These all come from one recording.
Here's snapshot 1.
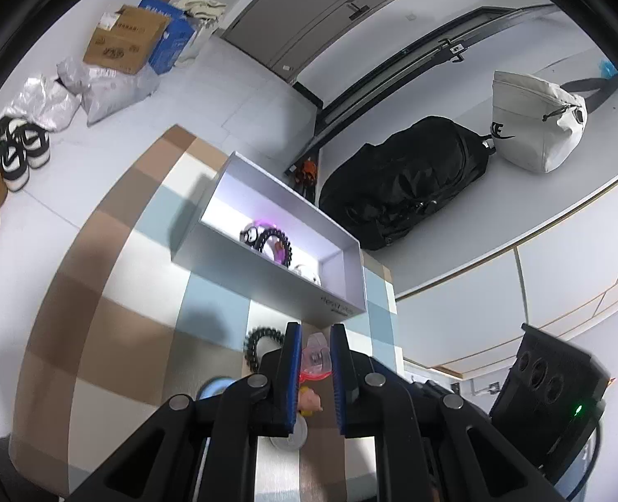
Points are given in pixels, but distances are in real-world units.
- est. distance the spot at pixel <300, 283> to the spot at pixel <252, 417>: 14.8 centimeters
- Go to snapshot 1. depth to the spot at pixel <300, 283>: 20.7 centimeters
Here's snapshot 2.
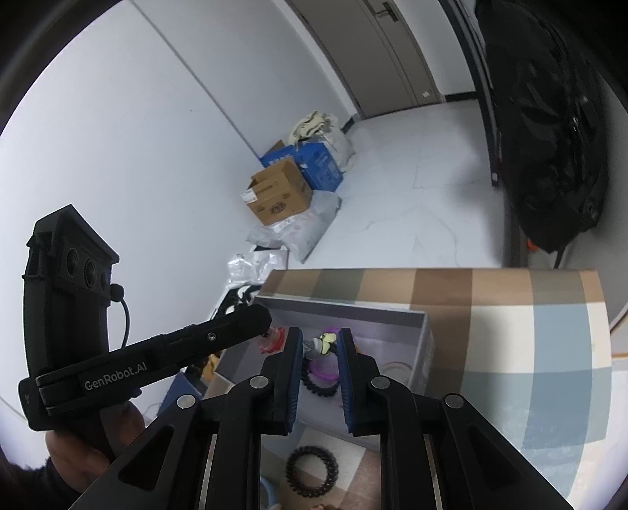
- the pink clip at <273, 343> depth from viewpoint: 14.8 centimeters
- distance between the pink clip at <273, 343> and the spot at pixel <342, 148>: 149.7 centimeters
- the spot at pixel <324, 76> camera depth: 171.6 centimeters
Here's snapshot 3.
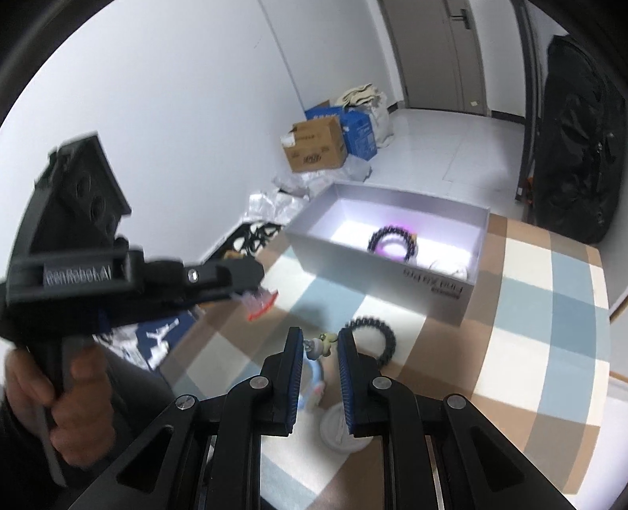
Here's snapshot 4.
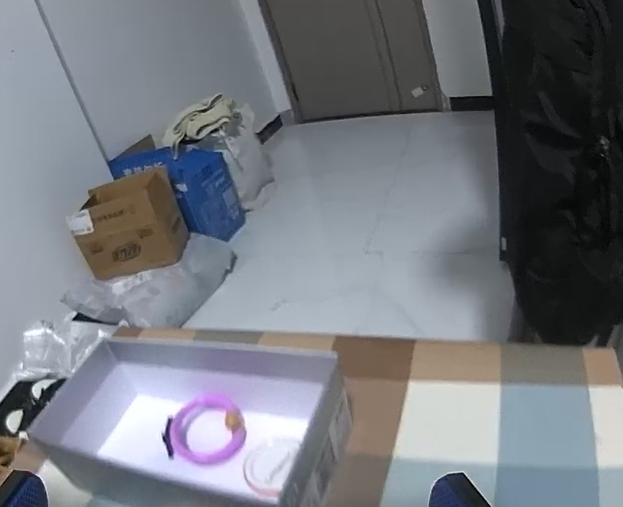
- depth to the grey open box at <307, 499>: 20.0 centimeters
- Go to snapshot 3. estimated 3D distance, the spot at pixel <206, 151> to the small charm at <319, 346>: 102.4 centimeters
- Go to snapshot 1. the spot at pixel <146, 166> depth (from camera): 20.7 centimeters
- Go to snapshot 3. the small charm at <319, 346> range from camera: 11.8 centimeters
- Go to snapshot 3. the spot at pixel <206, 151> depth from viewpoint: 89.5 centimeters
